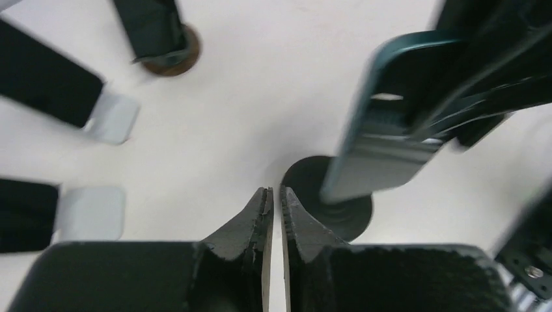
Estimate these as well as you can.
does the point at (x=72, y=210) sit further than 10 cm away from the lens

yes

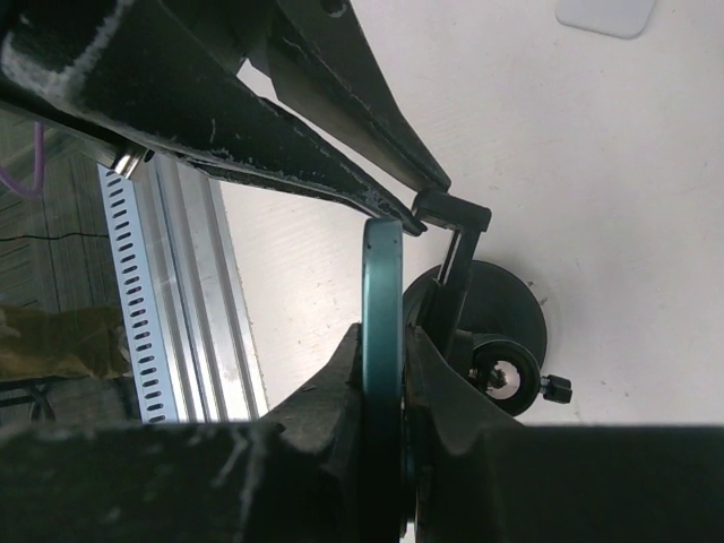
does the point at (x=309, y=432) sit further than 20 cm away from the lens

no

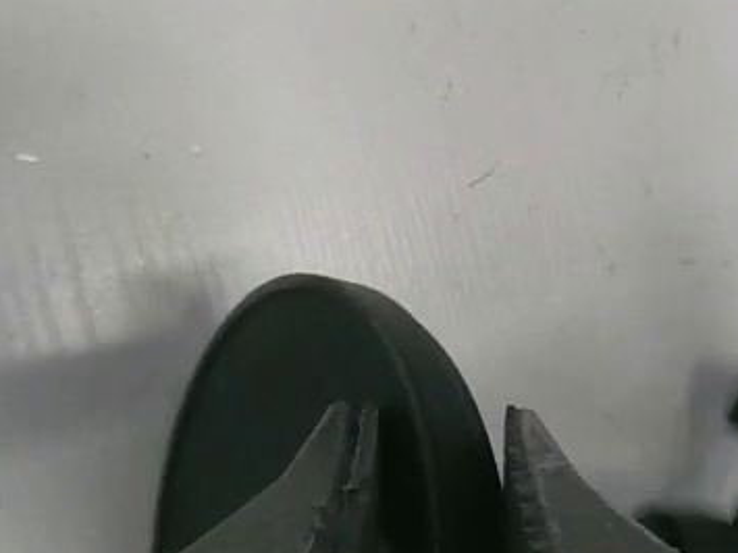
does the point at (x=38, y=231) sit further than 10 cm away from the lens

yes

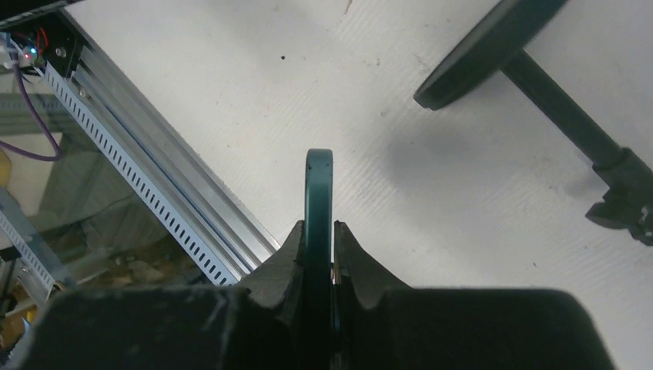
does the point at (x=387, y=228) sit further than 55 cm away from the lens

no

